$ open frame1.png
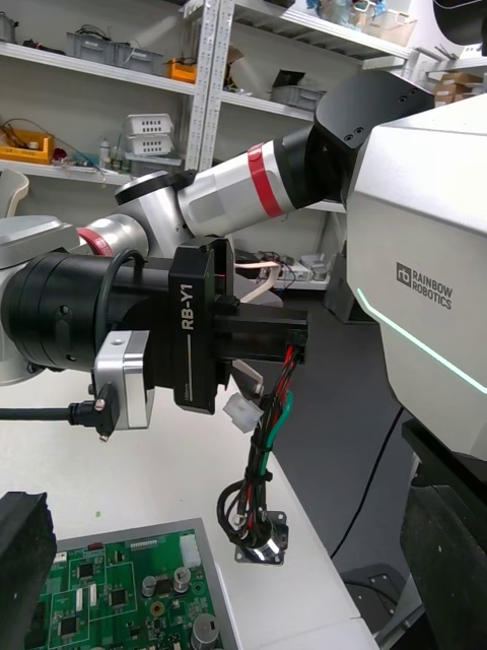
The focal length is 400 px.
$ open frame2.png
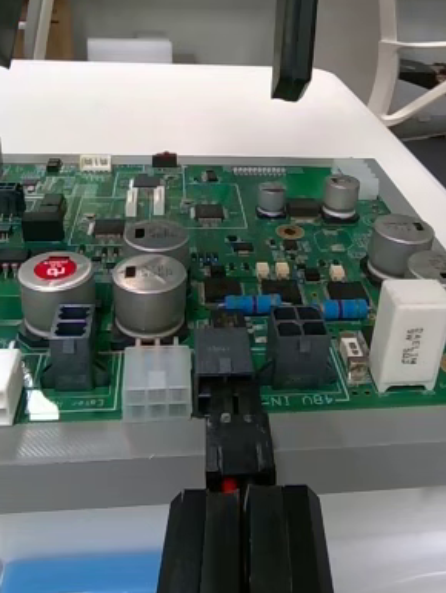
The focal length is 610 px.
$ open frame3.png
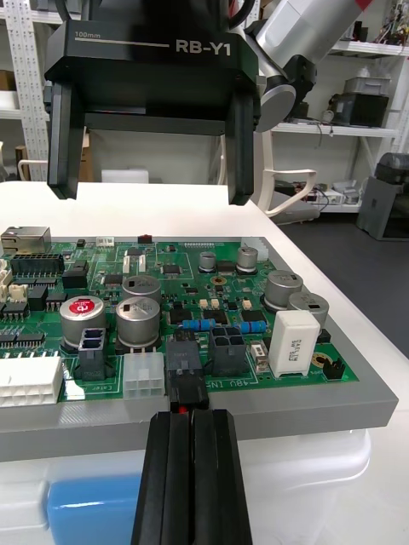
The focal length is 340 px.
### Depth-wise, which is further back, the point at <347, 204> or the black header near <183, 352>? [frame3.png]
point at <347, 204>

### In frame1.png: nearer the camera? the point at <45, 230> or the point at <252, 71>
point at <45, 230>

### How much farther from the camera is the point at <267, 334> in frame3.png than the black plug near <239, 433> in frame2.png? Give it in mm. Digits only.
37

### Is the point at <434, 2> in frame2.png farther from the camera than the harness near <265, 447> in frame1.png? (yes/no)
yes

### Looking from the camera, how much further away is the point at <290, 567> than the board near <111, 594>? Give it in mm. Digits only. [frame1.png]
213

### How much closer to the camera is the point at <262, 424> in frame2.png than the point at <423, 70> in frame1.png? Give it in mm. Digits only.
2778

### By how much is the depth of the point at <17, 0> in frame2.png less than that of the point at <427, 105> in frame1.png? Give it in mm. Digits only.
197

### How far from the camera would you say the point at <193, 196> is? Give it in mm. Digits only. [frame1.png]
518

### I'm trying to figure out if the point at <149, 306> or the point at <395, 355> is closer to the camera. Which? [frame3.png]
point at <149, 306>

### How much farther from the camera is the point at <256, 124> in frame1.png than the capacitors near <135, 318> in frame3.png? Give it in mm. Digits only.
2867

